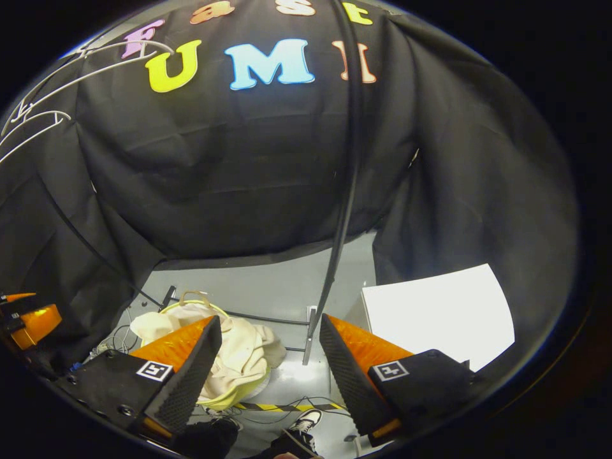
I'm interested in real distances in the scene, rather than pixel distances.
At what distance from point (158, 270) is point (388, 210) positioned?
155.3 centimetres

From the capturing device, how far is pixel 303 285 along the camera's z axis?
1.102 metres

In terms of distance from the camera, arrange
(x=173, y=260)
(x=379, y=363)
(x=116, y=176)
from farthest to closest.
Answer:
(x=173, y=260) → (x=116, y=176) → (x=379, y=363)

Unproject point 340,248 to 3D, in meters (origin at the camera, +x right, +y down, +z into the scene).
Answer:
(0.059, 0.036, 0.338)

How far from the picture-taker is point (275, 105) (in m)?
0.676

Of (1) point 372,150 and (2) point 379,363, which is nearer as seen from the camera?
(2) point 379,363

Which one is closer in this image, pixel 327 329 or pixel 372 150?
pixel 327 329

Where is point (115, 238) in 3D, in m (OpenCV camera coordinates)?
(-1.127, 0.051, 0.824)

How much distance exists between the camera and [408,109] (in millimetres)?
714

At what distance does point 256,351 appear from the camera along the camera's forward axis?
1.300 feet

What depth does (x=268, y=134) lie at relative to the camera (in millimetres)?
755

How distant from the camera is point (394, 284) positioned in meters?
0.464

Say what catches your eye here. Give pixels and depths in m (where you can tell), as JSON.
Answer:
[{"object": "grey floor", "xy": [257, 287], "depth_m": 1.079}, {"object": "rack", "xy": [348, 191], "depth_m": 0.253}, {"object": "white hangers", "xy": [25, 131]}, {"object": "white board", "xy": [436, 315], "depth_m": 0.379}]

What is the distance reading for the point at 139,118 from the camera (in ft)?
1.782

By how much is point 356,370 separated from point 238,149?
887 mm

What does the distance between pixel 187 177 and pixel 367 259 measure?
1.149m

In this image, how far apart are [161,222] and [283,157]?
30.14 inches

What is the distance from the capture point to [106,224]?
0.769 metres
